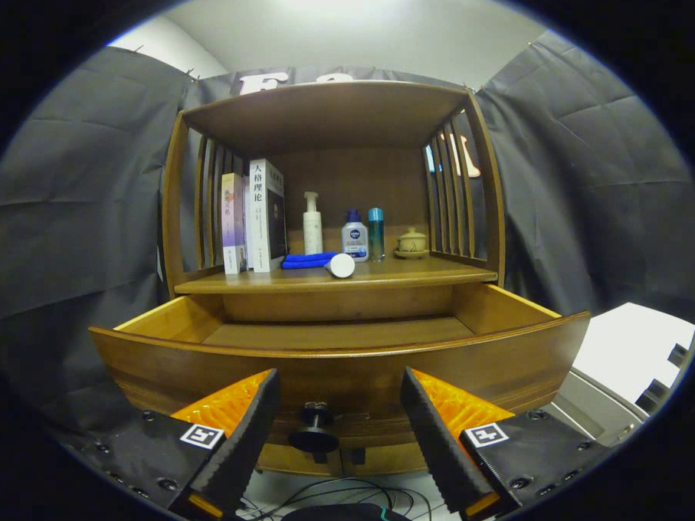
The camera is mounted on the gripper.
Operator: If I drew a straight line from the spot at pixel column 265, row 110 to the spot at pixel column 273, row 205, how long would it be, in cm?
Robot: That's roughly 24.5 cm.
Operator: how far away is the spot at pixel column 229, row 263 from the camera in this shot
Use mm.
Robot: 480 mm, roughly.
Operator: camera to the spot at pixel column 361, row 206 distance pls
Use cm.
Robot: I'd say 68.5 cm.
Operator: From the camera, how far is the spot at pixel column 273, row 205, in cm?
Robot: The camera is 52.6 cm from the spot at pixel column 273, row 205.
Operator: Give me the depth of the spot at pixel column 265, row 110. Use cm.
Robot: Maybe 40.2 cm.
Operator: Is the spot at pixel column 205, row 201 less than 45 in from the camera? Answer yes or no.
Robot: Yes.
